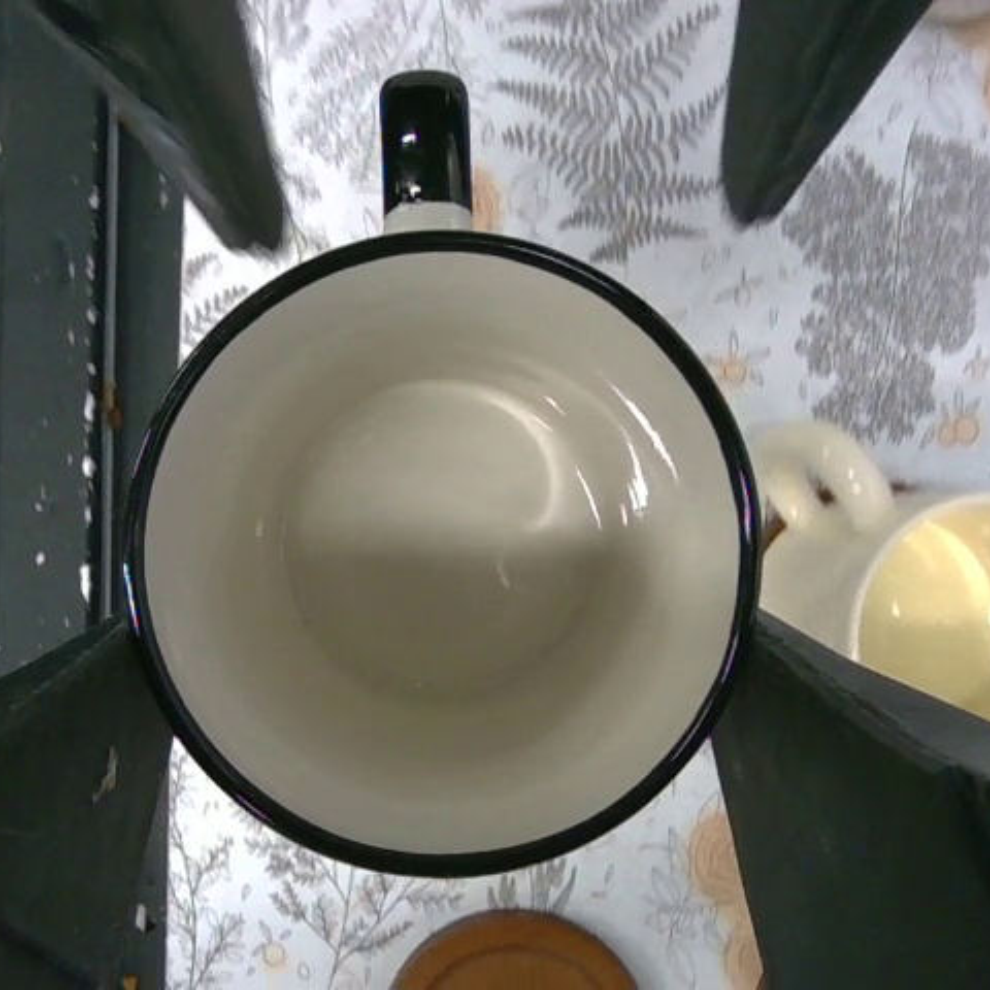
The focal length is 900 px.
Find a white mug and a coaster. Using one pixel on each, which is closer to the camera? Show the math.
White mug: at (446, 510), depth ≈ 14.3 cm
Coaster: at (518, 949), depth ≈ 35.0 cm
Compare the depths: 14.3 < 35.0
Answer: white mug
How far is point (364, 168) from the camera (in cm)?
37.6
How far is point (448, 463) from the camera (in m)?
0.14
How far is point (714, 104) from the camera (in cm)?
37.1
